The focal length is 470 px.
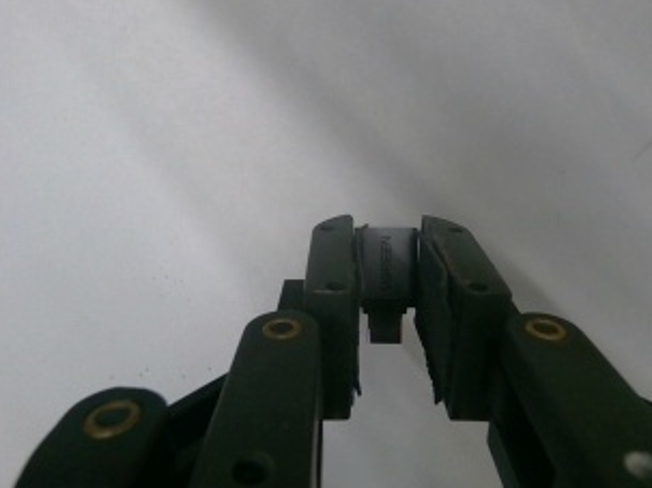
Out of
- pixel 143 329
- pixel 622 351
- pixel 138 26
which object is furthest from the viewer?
pixel 138 26

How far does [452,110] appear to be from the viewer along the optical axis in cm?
14.6

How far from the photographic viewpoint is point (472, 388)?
0.250 feet

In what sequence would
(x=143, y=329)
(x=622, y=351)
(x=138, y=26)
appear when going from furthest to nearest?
1. (x=138, y=26)
2. (x=143, y=329)
3. (x=622, y=351)

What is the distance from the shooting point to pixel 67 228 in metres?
0.16

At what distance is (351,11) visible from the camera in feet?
0.52

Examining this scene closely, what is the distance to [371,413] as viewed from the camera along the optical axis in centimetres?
13.2

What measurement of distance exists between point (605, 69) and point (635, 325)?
0.08 meters

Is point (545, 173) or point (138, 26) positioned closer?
point (545, 173)

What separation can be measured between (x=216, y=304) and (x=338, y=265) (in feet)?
0.24

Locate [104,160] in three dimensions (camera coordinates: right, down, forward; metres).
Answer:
(-0.075, -0.028, 0.161)

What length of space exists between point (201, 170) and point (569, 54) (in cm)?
12.4

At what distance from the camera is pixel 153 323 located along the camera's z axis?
0.15 meters

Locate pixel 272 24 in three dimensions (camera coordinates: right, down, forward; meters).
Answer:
(-0.018, -0.076, 0.163)

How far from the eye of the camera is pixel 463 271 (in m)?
0.08

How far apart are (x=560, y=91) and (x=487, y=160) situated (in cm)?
3.2

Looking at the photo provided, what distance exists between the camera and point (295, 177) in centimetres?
15.0

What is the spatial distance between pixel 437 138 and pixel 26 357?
14.6cm

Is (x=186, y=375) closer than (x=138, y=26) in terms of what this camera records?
Yes

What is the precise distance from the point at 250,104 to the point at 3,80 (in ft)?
0.31

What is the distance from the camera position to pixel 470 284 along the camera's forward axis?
0.07m

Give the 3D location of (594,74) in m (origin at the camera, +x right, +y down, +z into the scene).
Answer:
(0.084, -0.053, 0.142)
